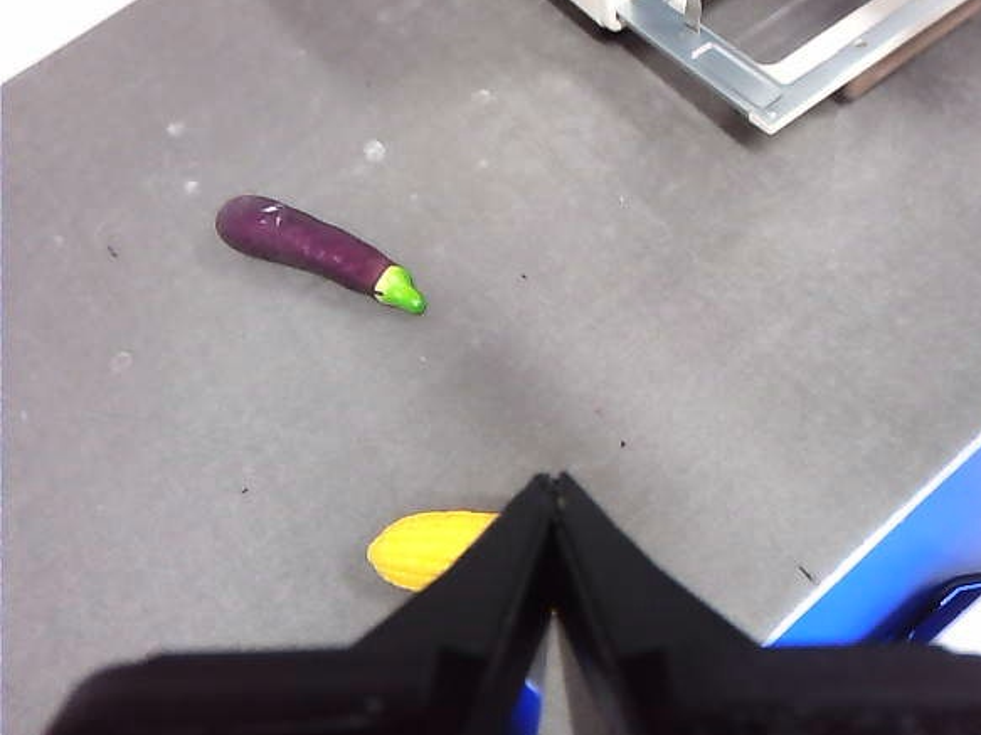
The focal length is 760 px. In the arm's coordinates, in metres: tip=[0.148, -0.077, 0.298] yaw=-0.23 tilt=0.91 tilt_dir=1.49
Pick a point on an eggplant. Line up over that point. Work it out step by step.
Eggplant: at (310, 249)
Where the gripper would land: (675, 708)
Gap right in the picture ~ -0.209 m
Gap up in the picture ~ 0.274 m
Picture right, in the arm's axes = (cos(yaw), sin(yaw)) = (cos(-0.23), sin(-0.23)) = (0.974, -0.228)
Picture up, in the arm's axes = (-sin(yaw), cos(yaw)) = (0.228, 0.974)
Move = gap right * picture right + gap up * picture up = -0.209 * (0.974, -0.228) + 0.274 * (0.228, 0.974) = (-0.141, 0.315) m
New position = tip + move = (0.148, -0.077) + (-0.141, 0.315) = (0.007, 0.238) m
Length of the move = sqrt((-0.141)**2 + 0.315**2) = 0.345 m
Lined up already (within 0.02 m)? 0.345 >= 0.02, so no
